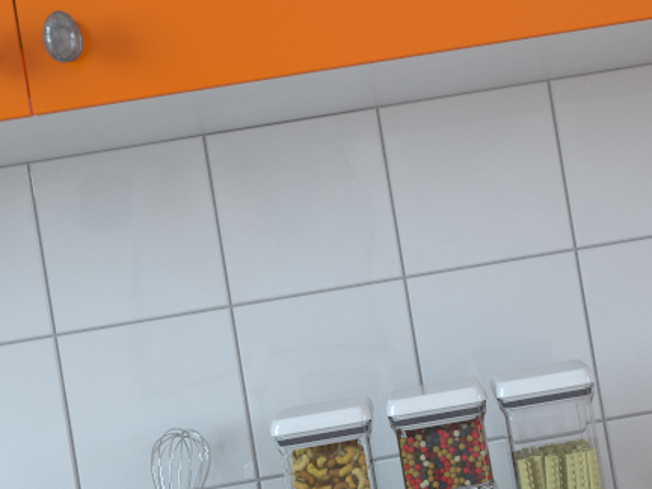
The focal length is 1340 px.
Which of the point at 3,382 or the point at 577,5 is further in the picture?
the point at 3,382

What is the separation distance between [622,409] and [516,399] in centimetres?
25

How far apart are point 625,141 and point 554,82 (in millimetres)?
100

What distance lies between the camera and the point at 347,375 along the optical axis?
1.44m

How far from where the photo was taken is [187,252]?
1444 millimetres

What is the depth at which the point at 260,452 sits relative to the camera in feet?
4.73

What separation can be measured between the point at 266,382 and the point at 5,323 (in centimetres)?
28

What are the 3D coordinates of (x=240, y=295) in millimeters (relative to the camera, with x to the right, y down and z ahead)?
(-89, 54, 1441)

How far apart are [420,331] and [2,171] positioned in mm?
473

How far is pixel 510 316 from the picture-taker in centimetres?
143

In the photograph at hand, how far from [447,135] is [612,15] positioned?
1.26ft

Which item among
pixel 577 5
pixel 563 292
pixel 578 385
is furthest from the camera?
pixel 563 292

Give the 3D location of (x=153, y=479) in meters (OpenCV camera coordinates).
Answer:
(-0.17, 0.24, 1.40)

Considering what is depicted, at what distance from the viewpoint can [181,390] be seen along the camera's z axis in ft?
4.74

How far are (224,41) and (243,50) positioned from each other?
2 centimetres

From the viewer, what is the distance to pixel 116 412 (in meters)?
1.45

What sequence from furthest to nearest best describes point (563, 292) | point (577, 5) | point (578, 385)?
point (563, 292) > point (578, 385) > point (577, 5)

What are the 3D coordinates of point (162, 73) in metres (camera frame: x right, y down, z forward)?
(-0.13, -0.14, 1.08)

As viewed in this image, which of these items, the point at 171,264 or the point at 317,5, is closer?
the point at 317,5

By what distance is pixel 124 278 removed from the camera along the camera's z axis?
4.75 ft

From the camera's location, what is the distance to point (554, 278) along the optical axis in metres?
1.42

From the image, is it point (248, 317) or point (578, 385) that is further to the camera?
point (248, 317)

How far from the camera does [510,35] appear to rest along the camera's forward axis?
1067 millimetres
